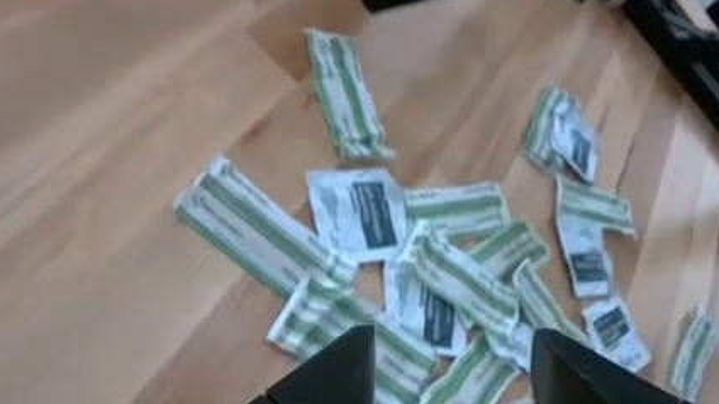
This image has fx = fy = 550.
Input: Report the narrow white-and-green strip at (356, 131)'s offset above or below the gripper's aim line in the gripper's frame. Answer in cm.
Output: 2.1 centimeters up
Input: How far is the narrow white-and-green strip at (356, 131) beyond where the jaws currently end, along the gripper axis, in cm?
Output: approximately 22.1 centimeters
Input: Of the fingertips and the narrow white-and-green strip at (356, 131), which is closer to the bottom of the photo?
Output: the fingertips
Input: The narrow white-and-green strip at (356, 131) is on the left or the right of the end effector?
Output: left
